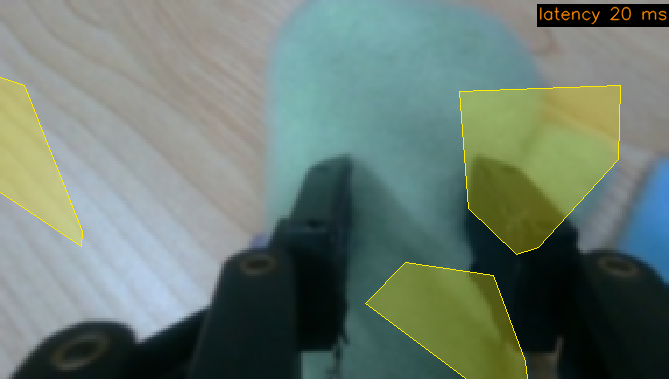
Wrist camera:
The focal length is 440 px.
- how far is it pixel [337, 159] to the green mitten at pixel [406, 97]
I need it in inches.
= 0.8
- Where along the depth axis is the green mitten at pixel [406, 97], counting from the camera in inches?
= 3.6
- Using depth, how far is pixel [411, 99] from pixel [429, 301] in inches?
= 1.6
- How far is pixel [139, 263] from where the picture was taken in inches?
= 4.9
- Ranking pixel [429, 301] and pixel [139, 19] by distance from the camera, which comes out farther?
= pixel [139, 19]
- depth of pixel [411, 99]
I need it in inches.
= 3.6
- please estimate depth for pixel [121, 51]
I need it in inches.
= 5.6
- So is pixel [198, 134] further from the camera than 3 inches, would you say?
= Yes.
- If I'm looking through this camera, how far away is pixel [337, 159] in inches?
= 3.5
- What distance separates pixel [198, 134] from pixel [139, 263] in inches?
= 1.6
